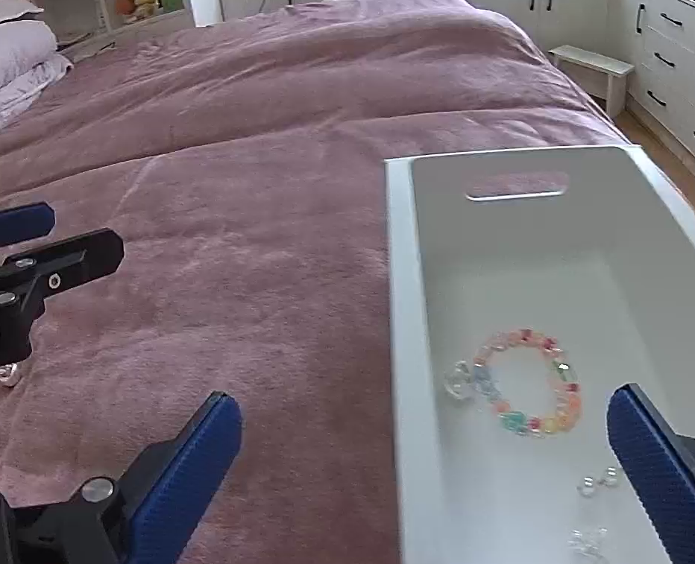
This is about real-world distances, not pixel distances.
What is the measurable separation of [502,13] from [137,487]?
6.924ft

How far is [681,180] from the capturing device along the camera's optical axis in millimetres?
1254

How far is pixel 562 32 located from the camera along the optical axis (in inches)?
66.36

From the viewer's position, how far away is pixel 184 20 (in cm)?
143.3

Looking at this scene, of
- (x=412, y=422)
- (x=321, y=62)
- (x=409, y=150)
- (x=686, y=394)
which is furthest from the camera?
(x=321, y=62)

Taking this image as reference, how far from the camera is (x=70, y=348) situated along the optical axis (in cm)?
36.2

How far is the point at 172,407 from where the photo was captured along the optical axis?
11.94 inches

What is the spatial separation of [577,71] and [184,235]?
1866 mm

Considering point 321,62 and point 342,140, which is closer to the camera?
point 342,140

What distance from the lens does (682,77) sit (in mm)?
1175

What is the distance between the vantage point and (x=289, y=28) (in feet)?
3.369

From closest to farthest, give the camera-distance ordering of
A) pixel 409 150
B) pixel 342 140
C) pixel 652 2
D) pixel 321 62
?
pixel 409 150 < pixel 342 140 < pixel 321 62 < pixel 652 2

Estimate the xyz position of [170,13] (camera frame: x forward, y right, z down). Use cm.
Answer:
(141.3, -70.7, -97.6)

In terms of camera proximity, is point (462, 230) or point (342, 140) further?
point (342, 140)

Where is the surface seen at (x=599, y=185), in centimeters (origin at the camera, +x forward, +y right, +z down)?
(29.5, 18.3, -7.1)

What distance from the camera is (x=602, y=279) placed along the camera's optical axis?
1.042 ft

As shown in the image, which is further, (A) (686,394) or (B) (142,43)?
(B) (142,43)

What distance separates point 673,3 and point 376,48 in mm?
1298

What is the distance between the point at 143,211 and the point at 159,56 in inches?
36.01

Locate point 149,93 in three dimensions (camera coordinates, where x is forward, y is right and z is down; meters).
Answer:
(0.762, -0.389, -0.345)

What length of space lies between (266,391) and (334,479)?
0.258 ft

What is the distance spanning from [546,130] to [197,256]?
42.0cm

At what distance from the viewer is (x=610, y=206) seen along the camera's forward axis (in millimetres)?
299
